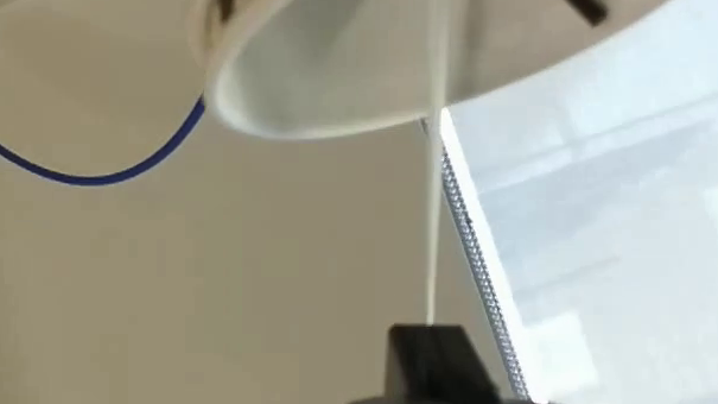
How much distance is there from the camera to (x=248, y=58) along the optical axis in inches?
5.83

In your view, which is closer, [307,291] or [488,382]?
[488,382]

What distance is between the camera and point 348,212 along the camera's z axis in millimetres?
729

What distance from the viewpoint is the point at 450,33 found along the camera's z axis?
0.186 m

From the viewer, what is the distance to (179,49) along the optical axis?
2.520 ft

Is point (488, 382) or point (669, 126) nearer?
point (488, 382)

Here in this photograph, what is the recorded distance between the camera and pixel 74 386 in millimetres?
712

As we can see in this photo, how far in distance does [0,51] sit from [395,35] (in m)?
0.688

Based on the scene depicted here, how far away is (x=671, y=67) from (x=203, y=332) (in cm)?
45.1

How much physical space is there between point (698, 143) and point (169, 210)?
1.470 ft

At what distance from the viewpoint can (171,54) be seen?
2.517 ft

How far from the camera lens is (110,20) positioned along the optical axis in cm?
77.5

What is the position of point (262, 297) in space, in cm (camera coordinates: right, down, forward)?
(-8.1, 8.0, 72.0)

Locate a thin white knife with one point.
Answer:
[436, 166]

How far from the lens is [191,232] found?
0.732m

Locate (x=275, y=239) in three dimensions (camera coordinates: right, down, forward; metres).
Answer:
(-0.071, 0.032, 0.728)

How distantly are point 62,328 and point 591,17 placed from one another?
2.090 ft
